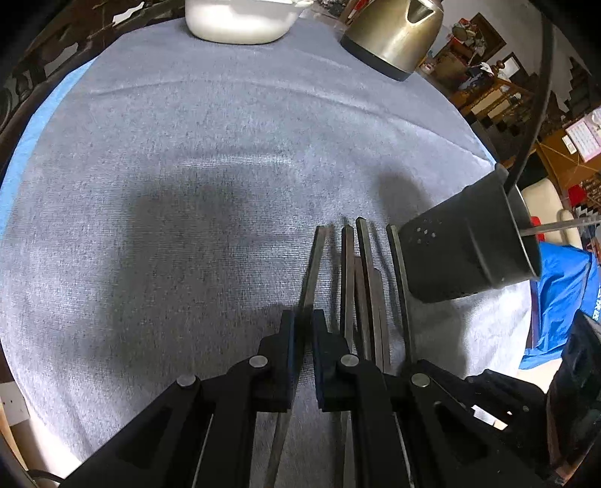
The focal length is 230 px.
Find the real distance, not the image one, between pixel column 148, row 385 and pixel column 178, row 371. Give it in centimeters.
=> 2 cm
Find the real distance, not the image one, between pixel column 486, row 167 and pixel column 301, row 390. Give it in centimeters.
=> 52 cm
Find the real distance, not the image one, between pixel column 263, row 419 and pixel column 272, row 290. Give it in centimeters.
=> 7 cm
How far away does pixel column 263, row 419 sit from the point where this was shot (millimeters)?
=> 100 mm
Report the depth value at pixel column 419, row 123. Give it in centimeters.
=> 26 cm
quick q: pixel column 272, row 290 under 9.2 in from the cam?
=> yes
